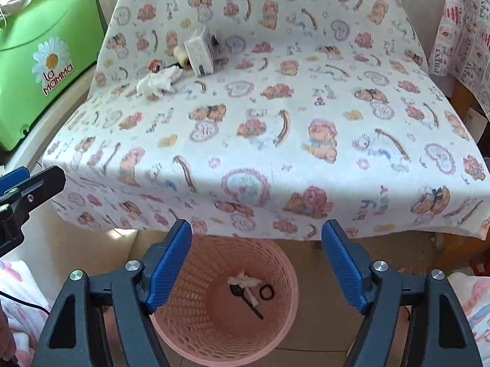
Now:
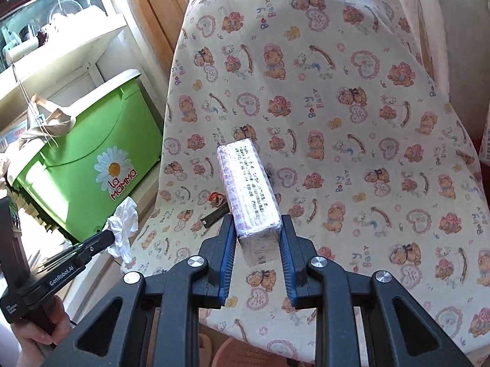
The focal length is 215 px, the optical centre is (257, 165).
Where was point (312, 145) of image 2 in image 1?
[266, 13]
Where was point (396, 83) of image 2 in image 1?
out of view
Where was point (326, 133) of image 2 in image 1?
[282, 4]
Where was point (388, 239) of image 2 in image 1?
[348, 83]
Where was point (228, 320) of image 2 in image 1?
[164, 159]
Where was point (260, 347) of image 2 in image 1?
[211, 188]
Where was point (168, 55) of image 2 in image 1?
out of view
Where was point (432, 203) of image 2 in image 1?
[386, 72]
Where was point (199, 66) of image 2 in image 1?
out of view
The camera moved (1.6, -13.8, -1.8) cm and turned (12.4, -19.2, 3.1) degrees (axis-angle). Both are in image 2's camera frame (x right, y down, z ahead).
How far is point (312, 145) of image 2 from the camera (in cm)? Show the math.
Same point in image 1: (266, 13)
Lens distortion: too large to triangulate
Depth by eye ≈ 30.1 cm
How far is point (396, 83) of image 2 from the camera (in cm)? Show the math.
Same point in image 1: out of view, so can't triangulate
Depth by eye ≈ 19.8 cm
